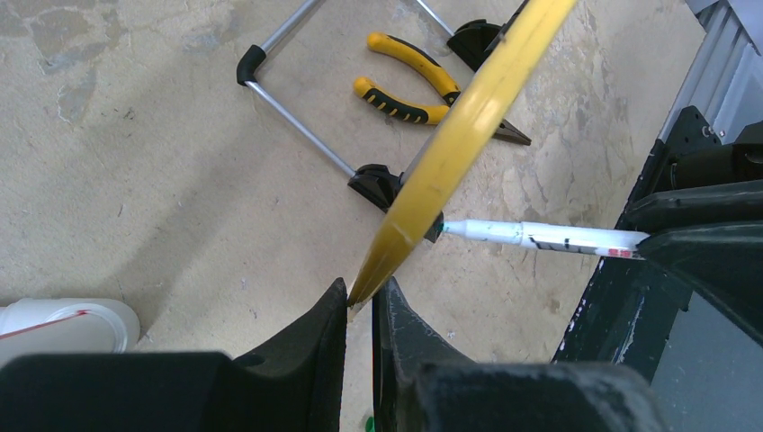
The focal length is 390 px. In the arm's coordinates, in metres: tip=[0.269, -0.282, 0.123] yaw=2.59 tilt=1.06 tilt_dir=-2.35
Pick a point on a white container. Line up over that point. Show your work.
White container: at (94, 337)
Going straight down, the gripper lands at: (308, 284)
Gap right in the image ~ -0.095 m
Gap up in the image ~ -0.021 m
Image right, in the arm's axes = (cos(yaw), sin(yaw)) = (cos(2.59), sin(2.59)) = (-0.852, 0.524)
Image up, in the arm's axes = (-sin(yaw), cos(yaw)) = (-0.524, -0.852)
Move = gap right * image right + gap up * image up = -0.095 * (-0.852, 0.524) + (-0.021) * (-0.524, -0.852) = (0.092, -0.032) m
Goal = tip + move = (0.269, -0.282) + (0.092, -0.032) = (0.361, -0.314) m
Length of the move = sqrt(0.092**2 + (-0.032)**2) = 0.097 m
Already lined up (within 0.02 m)? 0.097 >= 0.02, so no
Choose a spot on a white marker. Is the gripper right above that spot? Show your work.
White marker: at (536, 236)
Going straight down, the gripper lands at: (308, 284)
Gap right in the image ~ 0.054 m
Gap up in the image ~ 0.017 m
Image right, in the arm's axes = (cos(yaw), sin(yaw)) = (cos(2.59), sin(2.59)) = (-0.852, 0.524)
Image up, in the arm's axes = (-sin(yaw), cos(yaw)) = (-0.524, -0.852)
Move = gap right * image right + gap up * image up = 0.054 * (-0.852, 0.524) + 0.017 * (-0.524, -0.852) = (-0.055, 0.014) m
Goal = tip + move = (0.269, -0.282) + (-0.055, 0.014) = (0.214, -0.268) m
Length of the move = sqrt((-0.055)**2 + 0.014**2) = 0.057 m
Lined up (within 0.02 m)? 0.057 >= 0.02, so no
